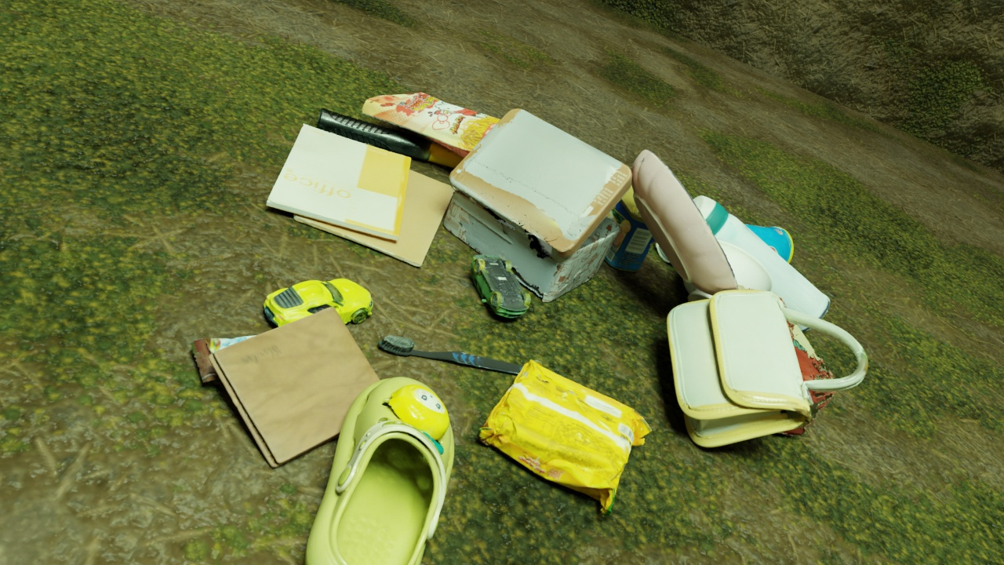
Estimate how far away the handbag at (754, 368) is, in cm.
71.7
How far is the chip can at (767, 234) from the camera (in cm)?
105.5
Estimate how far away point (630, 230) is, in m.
0.936
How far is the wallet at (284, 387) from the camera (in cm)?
56.1
